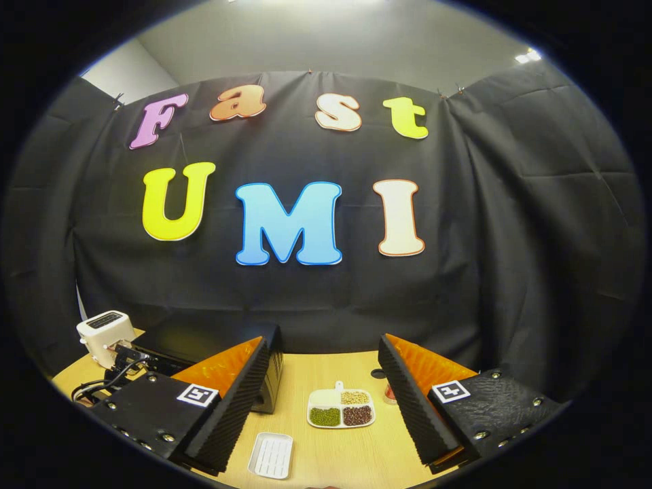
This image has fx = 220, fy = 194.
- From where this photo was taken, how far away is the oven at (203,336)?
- about 41.3 cm
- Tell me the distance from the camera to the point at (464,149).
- about 74.5 cm
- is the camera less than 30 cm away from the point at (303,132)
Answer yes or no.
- no
